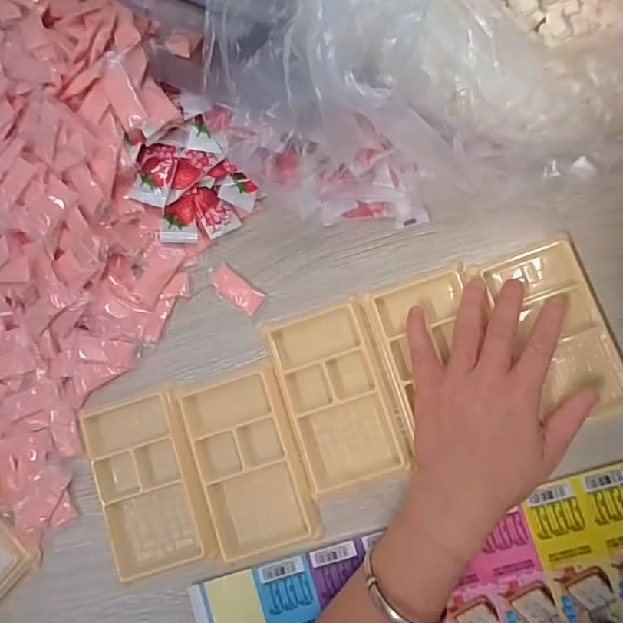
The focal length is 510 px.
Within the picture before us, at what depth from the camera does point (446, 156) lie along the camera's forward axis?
31.9 centimetres

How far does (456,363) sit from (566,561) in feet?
0.53

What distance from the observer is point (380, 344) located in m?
0.39

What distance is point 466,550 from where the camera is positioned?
0.32 metres

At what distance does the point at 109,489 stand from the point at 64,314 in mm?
139

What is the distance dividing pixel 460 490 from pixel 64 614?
31.5 centimetres

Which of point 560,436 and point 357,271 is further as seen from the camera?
point 357,271

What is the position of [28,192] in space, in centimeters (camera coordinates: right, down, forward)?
(-20.7, -8.7, 37.2)

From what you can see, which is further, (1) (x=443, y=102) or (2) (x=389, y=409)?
(2) (x=389, y=409)

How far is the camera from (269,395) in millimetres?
381

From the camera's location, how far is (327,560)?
0.37m

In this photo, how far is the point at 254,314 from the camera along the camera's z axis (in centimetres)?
40.0

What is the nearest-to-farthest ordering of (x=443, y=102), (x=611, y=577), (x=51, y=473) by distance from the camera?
(x=443, y=102) → (x=611, y=577) → (x=51, y=473)

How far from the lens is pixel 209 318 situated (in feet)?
1.32

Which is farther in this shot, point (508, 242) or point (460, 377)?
point (508, 242)

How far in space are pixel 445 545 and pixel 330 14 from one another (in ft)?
1.04

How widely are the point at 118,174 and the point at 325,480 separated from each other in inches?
10.84

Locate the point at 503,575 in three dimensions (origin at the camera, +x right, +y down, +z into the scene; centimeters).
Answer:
(13.7, 18.8, 36.1)

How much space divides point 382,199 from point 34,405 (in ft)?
1.04

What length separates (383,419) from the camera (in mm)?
380

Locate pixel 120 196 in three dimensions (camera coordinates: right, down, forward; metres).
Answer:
(-0.144, -0.087, 0.383)

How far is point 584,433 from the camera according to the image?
36.9 cm

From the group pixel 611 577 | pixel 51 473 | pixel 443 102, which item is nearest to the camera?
pixel 443 102
